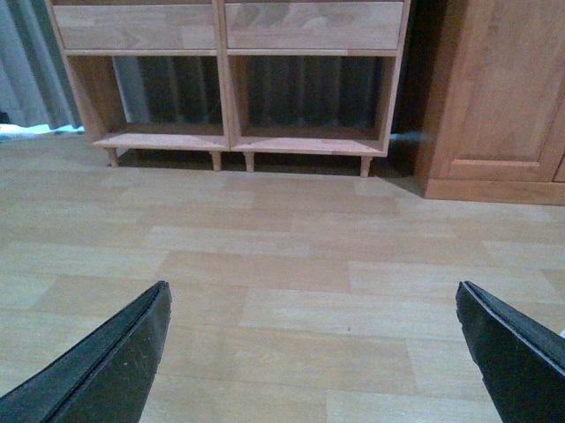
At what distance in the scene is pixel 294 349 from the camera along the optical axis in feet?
2.282

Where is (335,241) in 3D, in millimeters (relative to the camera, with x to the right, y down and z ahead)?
(152, 72, 1002)

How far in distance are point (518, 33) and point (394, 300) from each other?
81.4cm

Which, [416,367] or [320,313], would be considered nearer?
[416,367]

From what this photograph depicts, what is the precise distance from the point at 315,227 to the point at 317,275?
0.211 m

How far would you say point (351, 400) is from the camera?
60.3 cm

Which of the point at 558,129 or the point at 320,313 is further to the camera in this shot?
the point at 558,129

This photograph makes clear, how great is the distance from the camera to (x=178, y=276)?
0.878 m

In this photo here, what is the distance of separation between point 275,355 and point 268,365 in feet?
0.084

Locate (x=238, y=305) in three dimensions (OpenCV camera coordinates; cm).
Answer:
(-9.9, 20.3, 79.5)

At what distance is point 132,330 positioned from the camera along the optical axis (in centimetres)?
7.9

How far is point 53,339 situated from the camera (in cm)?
70.1

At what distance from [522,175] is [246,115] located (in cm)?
104.5

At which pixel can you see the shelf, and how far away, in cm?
(230, 142), 135.7 cm

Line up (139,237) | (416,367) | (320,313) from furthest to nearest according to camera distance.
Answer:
(139,237)
(320,313)
(416,367)

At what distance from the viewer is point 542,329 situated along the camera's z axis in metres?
0.076

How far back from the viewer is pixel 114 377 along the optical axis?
73 millimetres

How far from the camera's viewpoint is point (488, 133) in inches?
43.41
